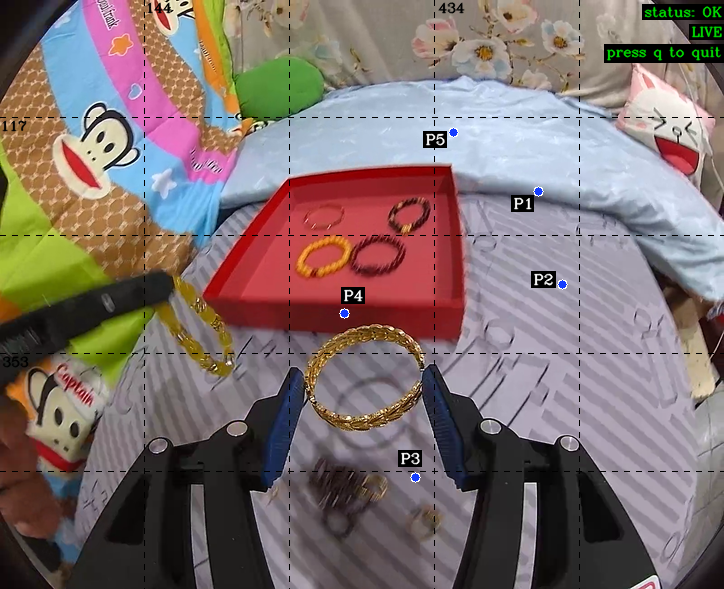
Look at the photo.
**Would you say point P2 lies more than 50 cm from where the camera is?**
No

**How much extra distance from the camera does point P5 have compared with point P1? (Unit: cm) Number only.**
13

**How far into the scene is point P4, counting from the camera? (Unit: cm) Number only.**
21

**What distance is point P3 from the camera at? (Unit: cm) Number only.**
16

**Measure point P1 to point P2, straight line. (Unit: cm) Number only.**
16

